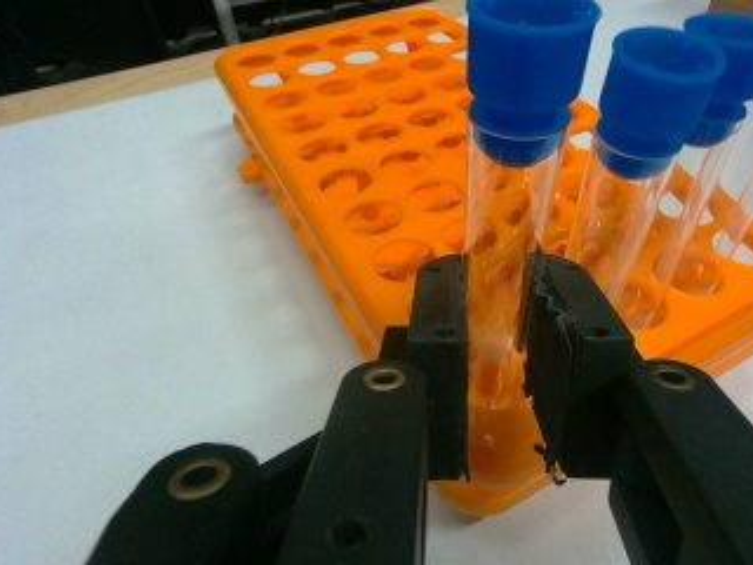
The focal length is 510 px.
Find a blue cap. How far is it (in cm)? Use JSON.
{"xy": [530, 34], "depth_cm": 5.7}
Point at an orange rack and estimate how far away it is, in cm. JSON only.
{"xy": [351, 95], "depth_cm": 21.9}
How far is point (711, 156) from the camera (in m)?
0.10
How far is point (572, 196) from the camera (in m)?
0.17
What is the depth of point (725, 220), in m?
0.13
